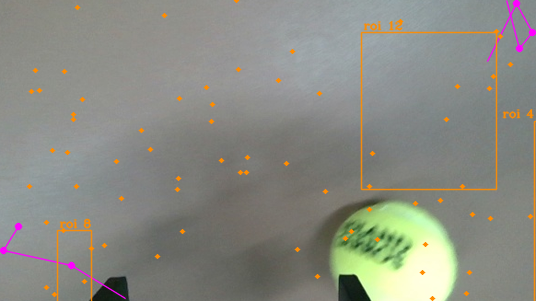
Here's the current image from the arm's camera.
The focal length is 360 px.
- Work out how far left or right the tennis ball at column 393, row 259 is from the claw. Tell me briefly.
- Approximately 8.3 centimeters to the right.
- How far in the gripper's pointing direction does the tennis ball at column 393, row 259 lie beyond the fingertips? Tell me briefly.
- 2.3 centimeters forward.
